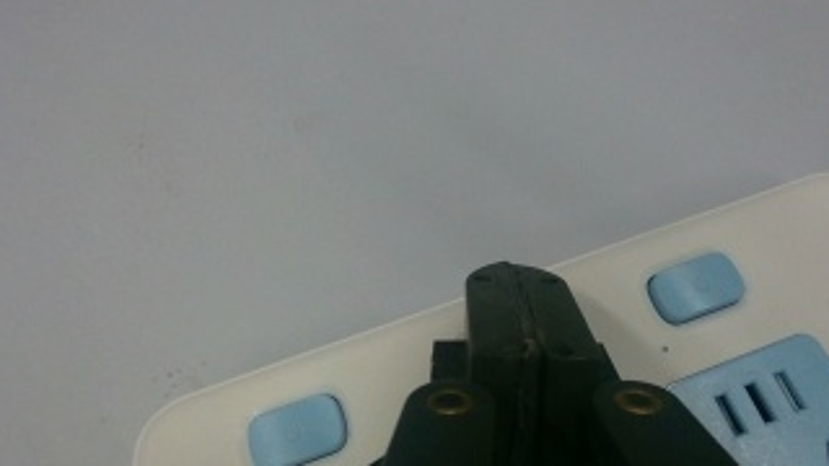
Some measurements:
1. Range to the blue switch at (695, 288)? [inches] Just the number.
4.4
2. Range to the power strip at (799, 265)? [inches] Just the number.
4.5
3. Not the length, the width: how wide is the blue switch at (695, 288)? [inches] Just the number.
0.4
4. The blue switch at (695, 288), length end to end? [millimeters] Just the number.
18
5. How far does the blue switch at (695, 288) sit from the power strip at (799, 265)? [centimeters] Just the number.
2.3
